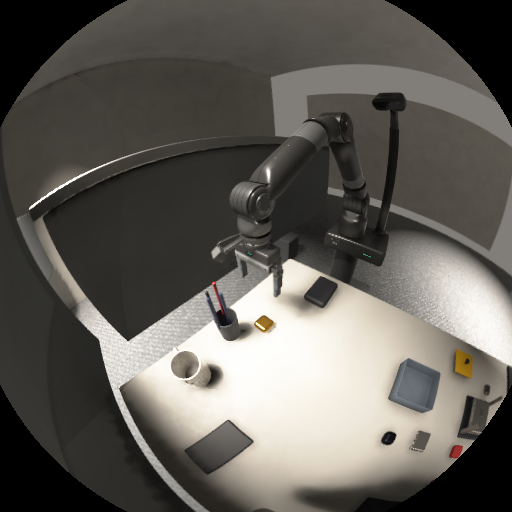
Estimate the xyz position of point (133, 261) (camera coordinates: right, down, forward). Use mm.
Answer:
(-388, 17, 452)

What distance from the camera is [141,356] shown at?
1059 millimetres

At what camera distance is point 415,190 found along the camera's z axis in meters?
2.965

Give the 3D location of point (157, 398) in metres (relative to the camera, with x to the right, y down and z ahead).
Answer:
(-0.281, 0.406, 0.315)

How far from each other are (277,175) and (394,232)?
3.243 m

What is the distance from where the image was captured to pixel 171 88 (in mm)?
1398

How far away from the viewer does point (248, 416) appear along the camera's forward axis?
0.296 meters

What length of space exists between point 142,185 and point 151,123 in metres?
2.201

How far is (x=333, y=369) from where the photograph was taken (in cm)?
37.6

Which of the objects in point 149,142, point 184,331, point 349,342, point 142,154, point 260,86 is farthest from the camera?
point 260,86

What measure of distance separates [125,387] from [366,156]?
5724 millimetres

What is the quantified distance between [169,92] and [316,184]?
96.09 inches

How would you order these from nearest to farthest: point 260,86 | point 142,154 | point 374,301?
1. point 142,154
2. point 374,301
3. point 260,86

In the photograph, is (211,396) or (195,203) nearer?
(211,396)

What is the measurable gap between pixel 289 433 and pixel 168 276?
0.619 metres

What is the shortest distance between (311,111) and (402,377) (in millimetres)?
6102

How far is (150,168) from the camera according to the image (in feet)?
1.281

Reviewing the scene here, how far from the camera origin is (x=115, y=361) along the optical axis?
0.968 meters

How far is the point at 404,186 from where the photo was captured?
3.166 meters

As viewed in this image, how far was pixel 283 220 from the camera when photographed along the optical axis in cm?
99.5

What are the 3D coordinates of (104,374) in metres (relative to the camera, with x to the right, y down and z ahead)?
(-0.548, 0.429, 0.342)

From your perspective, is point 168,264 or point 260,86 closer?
point 168,264

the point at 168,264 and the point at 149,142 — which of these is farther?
the point at 149,142
